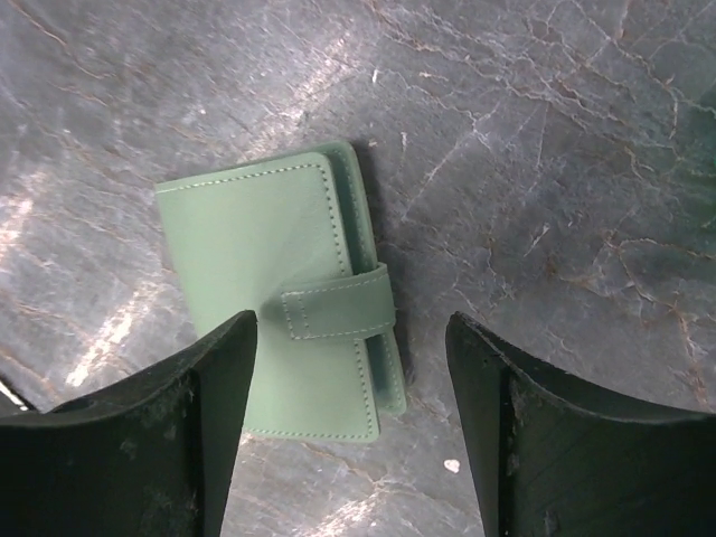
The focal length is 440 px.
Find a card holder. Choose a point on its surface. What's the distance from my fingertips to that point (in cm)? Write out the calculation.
Where the fingertips would meet: at (349, 322), depth ≈ 14.9 cm
Card holder: at (270, 237), depth ≈ 15.0 cm
Ahead = object depth − fingertip depth = 15.0 − 14.9 = 0.1 cm
Right of the fingertips ≈ -2.7 cm
Down from the fingertips ≈ -2.9 cm
Straight-line distance = √(ahead² + right² + down²) = √(0.1² + (-2.7)² + (-2.9)²) = 4.0 cm
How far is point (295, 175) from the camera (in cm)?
13.9
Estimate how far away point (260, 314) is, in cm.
16.1
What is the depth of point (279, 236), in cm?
14.9
